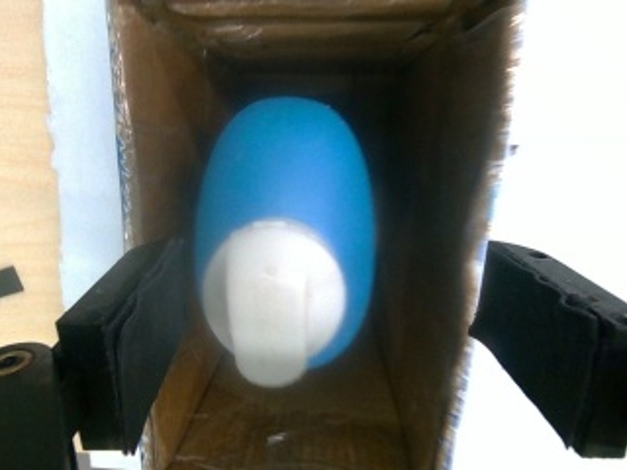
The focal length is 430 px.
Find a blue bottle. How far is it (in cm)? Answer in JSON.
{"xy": [287, 212], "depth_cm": 10.8}
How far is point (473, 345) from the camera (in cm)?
11.4
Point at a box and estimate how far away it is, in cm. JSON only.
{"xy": [304, 429], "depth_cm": 17.2}
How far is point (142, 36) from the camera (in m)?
0.119
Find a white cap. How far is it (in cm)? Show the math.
Location: (275, 284)
Opposite edges: (234, 234), (312, 354)
Size in the image = sqrt((312 - 234)^2 + (354 - 234)^2) = 143 px
Real size: about 3.1 cm
Distance from the camera = focal length * real size / size in the image = 430 * 3.1 / 143 = 9.3 cm
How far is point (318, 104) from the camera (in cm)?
11.8
